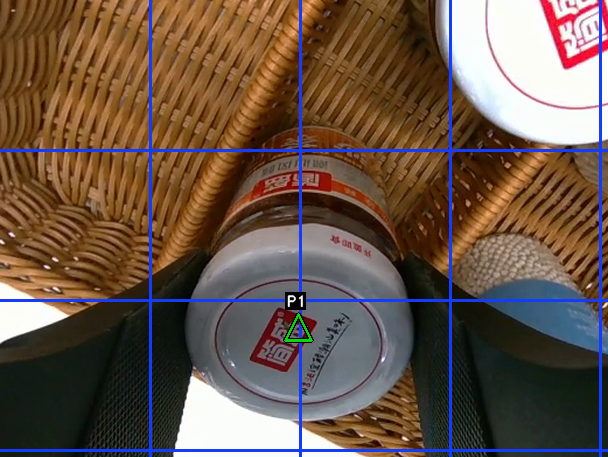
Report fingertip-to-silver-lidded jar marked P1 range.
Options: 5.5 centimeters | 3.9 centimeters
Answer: 3.9 centimeters
